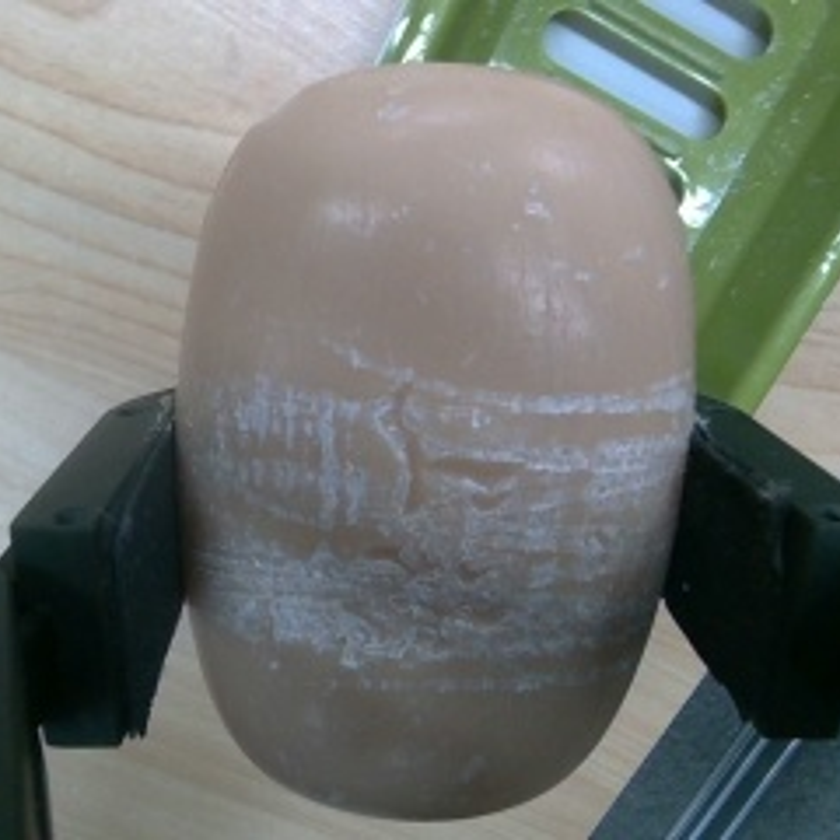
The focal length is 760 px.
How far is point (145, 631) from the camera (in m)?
0.076
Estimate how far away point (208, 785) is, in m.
0.207
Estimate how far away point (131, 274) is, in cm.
17.1
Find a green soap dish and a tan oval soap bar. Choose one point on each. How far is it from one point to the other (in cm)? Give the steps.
Green soap dish: at (785, 96), depth ≈ 15.7 cm
Tan oval soap bar: at (439, 369), depth ≈ 7.0 cm
Offset across the image ≈ 10.1 cm
Depth offset = 15.7 - 7.0 = 8.7 cm
Straight-line distance = √(offset across the image² + depth offset²) = √(10.1² + 8.7²) = 13.3 cm
